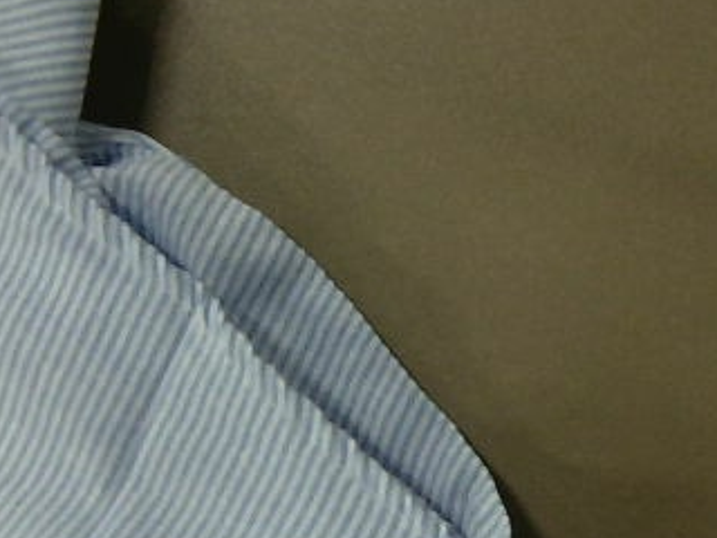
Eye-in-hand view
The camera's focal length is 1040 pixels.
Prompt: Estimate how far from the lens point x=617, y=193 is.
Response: 0.19 metres

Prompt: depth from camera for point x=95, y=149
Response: 0.22 metres

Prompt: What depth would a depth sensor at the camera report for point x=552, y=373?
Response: 0.19 metres

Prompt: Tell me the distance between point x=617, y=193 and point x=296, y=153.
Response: 0.06 metres

